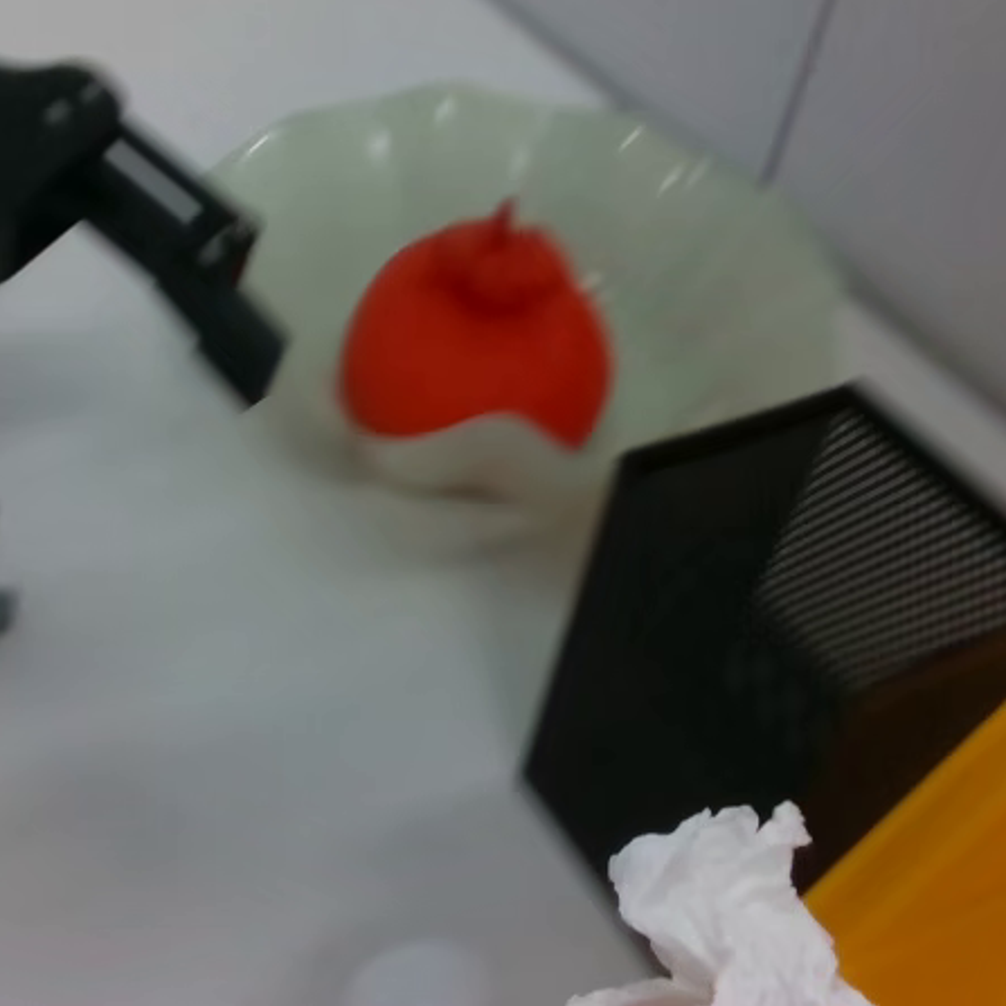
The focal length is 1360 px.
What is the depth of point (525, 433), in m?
0.375
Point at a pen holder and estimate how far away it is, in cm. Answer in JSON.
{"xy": [782, 626], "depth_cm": 26.0}
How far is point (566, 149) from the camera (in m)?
0.530
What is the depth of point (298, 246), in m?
0.489
